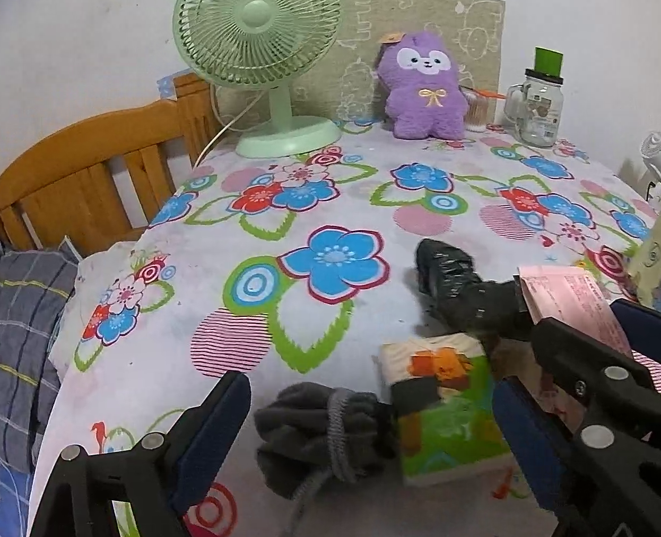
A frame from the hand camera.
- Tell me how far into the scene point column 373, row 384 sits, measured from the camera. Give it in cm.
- 16.9 cm, roughly.
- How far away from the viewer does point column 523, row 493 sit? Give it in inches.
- 4.2 in or so.
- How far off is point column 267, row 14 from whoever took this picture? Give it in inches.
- It's 11.3 in away.
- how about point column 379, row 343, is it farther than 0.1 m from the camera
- yes
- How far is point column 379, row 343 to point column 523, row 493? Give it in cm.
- About 12.1 cm, straight-line.
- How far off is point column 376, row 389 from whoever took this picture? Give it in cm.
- Roughly 16.7 cm from the viewpoint.
